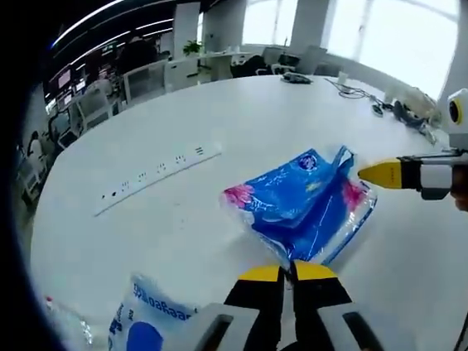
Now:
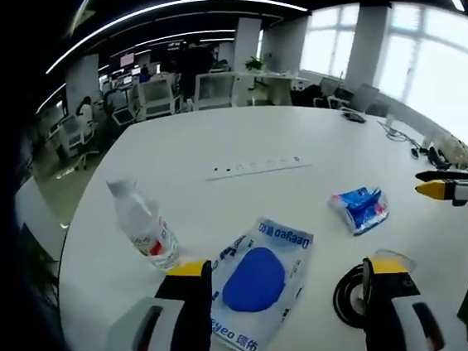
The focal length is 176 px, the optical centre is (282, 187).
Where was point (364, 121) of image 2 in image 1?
[310, 81]
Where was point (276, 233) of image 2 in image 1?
[150, 302]
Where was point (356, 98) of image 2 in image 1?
[303, 62]
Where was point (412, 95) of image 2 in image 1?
[364, 52]
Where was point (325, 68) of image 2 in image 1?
[268, 38]
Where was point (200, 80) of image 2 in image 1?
[129, 78]
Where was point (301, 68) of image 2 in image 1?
[244, 42]
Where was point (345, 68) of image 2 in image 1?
[290, 34]
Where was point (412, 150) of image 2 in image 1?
[374, 107]
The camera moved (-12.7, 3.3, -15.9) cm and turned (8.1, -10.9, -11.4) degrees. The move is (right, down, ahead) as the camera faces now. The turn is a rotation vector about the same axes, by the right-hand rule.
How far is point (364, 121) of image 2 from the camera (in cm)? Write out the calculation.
Same point in image 1: (310, 81)
Lens distortion: too large to triangulate
Depth by eye: about 99.7 cm
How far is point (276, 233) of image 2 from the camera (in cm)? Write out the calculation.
Same point in image 1: (150, 302)
Lens distortion: too large to triangulate
Depth by eye: about 28.4 cm
